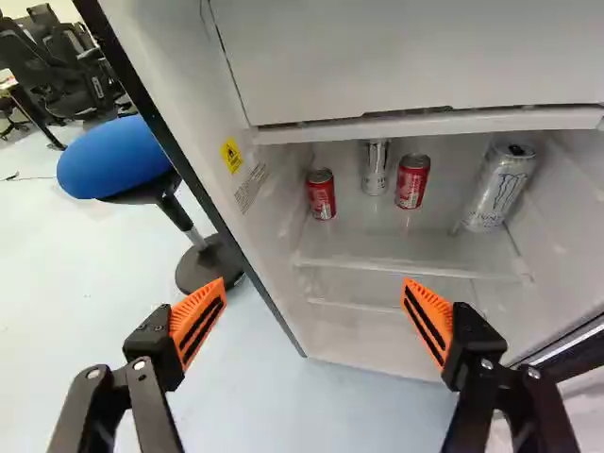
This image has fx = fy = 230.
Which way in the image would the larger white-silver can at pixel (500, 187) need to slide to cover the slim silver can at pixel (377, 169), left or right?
Left.

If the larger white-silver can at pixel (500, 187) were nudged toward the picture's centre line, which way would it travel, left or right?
Left.

